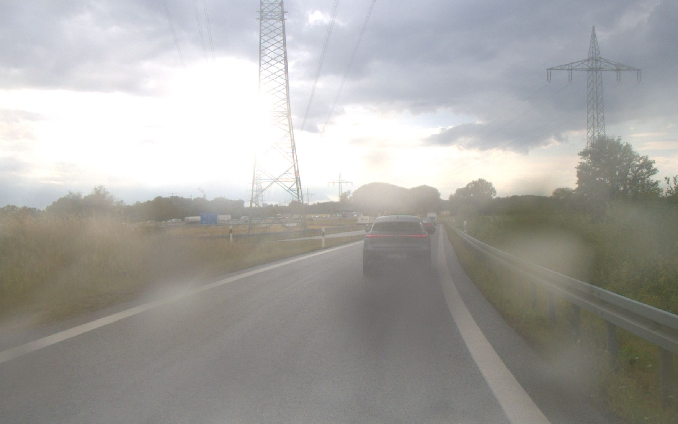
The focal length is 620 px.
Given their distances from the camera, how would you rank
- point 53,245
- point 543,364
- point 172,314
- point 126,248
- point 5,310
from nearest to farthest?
1. point 543,364
2. point 172,314
3. point 5,310
4. point 53,245
5. point 126,248

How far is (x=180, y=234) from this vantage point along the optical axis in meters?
26.4

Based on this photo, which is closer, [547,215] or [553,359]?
[553,359]

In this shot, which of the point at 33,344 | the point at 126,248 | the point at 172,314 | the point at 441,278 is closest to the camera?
the point at 33,344

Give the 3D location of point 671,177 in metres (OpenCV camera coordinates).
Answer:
(6.97, -0.69, 12.88)

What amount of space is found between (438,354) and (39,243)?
14245 mm

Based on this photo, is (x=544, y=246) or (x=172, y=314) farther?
(x=544, y=246)

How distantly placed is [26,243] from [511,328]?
13.1 meters

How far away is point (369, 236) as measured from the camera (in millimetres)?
14813

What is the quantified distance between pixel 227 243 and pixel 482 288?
17809mm

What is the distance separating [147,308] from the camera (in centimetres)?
1005

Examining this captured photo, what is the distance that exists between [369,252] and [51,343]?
862cm

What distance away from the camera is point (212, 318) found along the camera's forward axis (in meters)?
9.11

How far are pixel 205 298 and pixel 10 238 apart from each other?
7465 mm

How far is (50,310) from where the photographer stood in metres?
10.1

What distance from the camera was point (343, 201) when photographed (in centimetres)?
1484

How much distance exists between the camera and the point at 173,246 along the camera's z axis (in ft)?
76.1

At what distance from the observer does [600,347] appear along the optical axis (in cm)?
702

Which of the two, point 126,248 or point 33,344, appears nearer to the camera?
point 33,344

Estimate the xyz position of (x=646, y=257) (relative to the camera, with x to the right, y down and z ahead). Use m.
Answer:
(5.60, 0.80, 11.22)

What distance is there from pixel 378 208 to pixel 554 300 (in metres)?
6.29

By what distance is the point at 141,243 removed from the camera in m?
21.5

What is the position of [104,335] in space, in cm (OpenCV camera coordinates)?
(-291, 146, 770)
